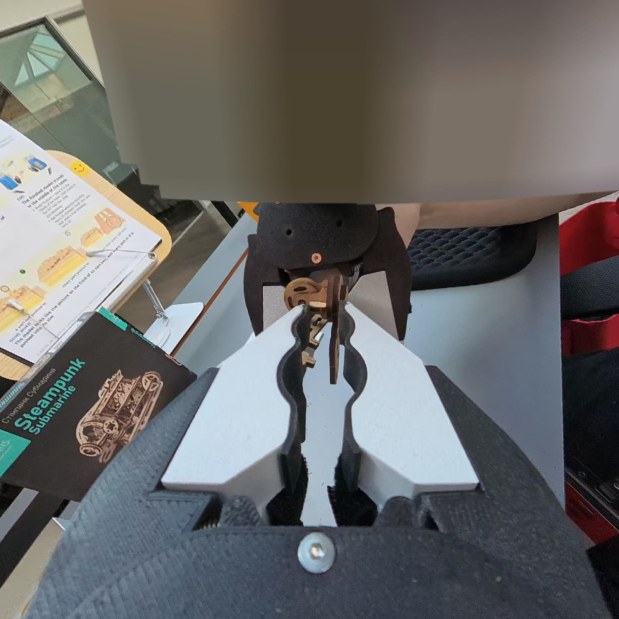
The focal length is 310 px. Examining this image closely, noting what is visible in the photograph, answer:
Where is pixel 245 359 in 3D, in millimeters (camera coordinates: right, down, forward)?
(-20, 16, 99)

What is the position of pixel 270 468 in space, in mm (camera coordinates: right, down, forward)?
(-8, 35, 67)

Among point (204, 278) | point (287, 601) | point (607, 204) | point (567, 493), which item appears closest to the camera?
point (287, 601)

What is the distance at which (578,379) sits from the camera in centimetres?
33.6

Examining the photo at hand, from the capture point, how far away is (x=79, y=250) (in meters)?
0.535

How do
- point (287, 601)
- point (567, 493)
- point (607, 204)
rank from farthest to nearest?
point (607, 204) → point (567, 493) → point (287, 601)

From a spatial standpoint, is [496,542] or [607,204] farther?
[607,204]

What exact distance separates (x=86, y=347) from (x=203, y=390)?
14.87 inches

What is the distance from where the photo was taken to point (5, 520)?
51.1 centimetres

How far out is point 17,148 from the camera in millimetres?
530

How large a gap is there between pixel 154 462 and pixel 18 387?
0.390 metres

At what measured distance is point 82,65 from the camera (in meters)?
4.040

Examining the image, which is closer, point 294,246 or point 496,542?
point 496,542

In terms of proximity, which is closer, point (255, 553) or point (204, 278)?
point (255, 553)

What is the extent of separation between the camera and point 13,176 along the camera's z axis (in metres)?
0.516

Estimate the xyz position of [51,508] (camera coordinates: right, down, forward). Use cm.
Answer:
(-38.5, 30.0, 46.9)

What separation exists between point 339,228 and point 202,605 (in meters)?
0.165

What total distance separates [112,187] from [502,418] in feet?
2.235

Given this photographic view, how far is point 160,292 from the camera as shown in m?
3.342

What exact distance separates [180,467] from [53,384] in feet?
1.272

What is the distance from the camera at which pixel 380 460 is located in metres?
0.065

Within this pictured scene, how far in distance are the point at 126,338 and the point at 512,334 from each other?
0.447 m

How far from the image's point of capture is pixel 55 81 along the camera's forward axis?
3873mm
